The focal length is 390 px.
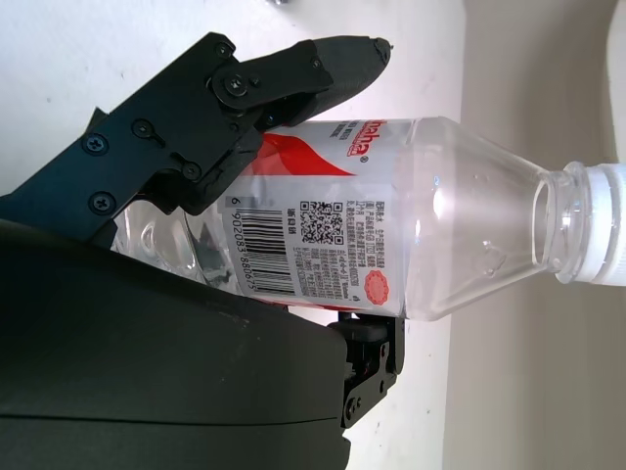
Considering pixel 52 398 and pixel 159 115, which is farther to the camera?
pixel 159 115

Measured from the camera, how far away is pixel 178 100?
7.5 cm

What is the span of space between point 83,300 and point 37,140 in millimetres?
122

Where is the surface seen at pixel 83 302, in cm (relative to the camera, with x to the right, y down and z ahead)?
(-3.1, 0.9, 5.0)

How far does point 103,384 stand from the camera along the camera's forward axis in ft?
0.167

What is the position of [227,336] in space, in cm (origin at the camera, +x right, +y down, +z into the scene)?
(-1.6, 1.7, 6.6)

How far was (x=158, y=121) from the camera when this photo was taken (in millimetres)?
73

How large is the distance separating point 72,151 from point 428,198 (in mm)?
73

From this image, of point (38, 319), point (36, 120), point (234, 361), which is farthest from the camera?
point (36, 120)

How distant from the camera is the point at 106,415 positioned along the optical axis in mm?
51

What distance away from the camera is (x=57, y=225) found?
0.201ft

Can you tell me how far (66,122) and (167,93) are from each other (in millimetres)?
102

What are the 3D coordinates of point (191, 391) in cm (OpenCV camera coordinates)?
(-2.1, 2.5, 6.1)

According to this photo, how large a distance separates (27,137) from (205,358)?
0.413 feet

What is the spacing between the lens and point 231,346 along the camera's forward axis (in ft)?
0.218

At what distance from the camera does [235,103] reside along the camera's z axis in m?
0.081

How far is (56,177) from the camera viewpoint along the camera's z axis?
62mm

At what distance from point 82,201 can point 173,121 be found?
0.022 metres

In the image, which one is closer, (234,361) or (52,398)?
(52,398)

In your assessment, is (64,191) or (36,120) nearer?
(64,191)

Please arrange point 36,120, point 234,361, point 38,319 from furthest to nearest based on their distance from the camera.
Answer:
point 36,120 > point 234,361 > point 38,319

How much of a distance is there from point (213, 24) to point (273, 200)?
0.160m

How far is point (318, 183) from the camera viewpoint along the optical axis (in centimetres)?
9.9
